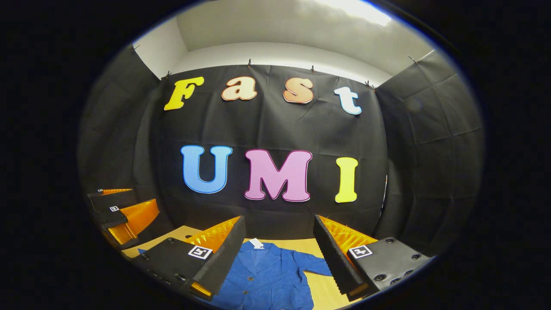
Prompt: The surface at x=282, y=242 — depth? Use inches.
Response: 25.8 inches

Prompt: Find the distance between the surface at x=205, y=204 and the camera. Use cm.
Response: 73.8 centimetres

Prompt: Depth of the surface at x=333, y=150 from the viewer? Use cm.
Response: 79.7 centimetres

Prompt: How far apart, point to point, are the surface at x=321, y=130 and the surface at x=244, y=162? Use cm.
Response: 51.2 centimetres

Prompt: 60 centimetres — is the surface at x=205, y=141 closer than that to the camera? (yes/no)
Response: no

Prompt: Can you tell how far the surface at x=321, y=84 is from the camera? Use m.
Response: 0.873 metres

